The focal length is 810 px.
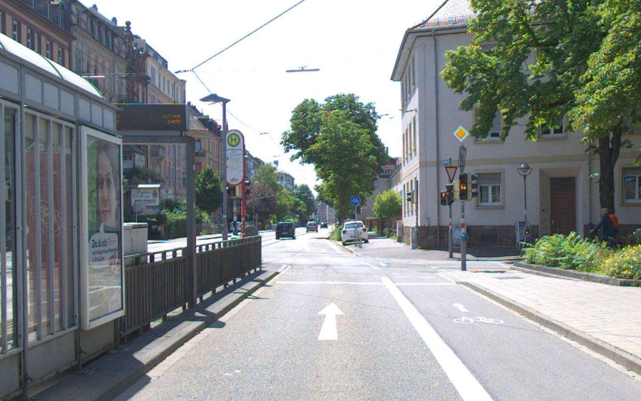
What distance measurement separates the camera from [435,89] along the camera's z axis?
39632mm

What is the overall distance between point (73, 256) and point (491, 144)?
32660 millimetres

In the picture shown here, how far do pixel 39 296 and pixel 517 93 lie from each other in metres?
26.1

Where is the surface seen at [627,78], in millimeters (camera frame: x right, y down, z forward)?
(7273, -2761, 18853)

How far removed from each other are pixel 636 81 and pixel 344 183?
50103 mm

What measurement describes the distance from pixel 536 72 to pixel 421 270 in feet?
40.8

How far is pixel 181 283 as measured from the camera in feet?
41.1

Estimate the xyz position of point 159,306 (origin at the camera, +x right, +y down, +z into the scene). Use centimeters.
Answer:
(-218, 138, 1107)

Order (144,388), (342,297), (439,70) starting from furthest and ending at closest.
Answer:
(439,70), (342,297), (144,388)

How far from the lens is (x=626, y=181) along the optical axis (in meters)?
39.3

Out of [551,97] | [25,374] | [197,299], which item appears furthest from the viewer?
[551,97]

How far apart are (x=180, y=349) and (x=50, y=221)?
309cm

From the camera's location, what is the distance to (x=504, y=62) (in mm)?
35027

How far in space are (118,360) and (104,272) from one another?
1.05 meters

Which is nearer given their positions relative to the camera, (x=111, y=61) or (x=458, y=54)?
(x=458, y=54)

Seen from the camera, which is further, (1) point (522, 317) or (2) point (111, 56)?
(2) point (111, 56)

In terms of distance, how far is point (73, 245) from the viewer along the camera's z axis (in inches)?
298

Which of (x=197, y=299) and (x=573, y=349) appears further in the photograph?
(x=197, y=299)

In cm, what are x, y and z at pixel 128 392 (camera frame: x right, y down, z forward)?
(-174, 166, 740)

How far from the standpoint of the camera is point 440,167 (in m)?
39.5

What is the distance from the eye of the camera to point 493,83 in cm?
3276

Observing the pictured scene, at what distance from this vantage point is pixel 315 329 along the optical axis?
1164 centimetres

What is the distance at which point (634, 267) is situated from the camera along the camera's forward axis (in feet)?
52.6
